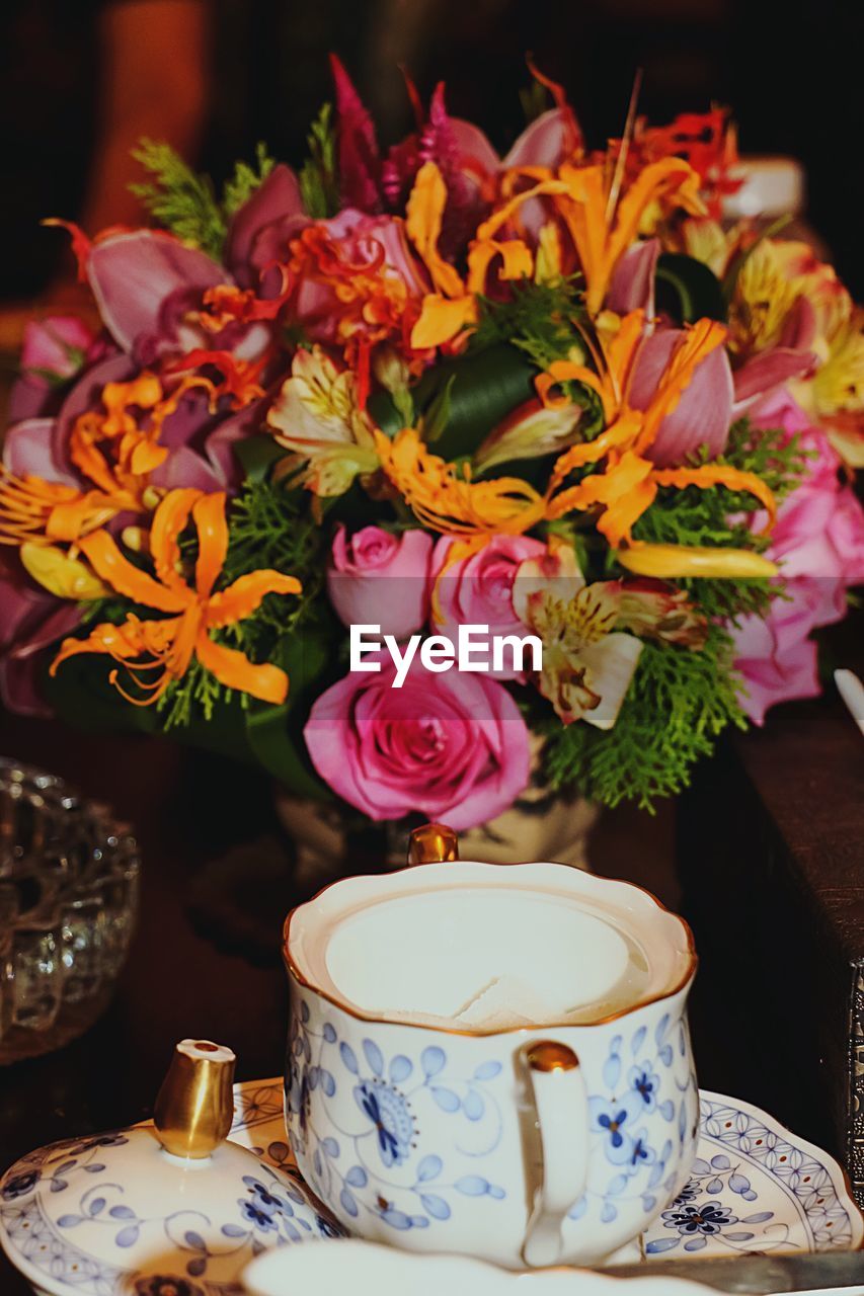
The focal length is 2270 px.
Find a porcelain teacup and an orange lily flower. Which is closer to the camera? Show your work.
Porcelain teacup: at (490, 1059), depth ≈ 49.9 cm
Orange lily flower: at (180, 606), depth ≈ 68.7 cm
Depths: 49.9 < 68.7
Closer to the camera: porcelain teacup
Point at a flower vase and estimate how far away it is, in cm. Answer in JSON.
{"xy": [387, 840], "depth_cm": 75.0}
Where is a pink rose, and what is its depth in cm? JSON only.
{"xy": [420, 745], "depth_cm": 69.0}
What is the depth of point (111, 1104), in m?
0.648
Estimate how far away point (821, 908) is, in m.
0.604
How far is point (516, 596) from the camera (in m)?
0.664
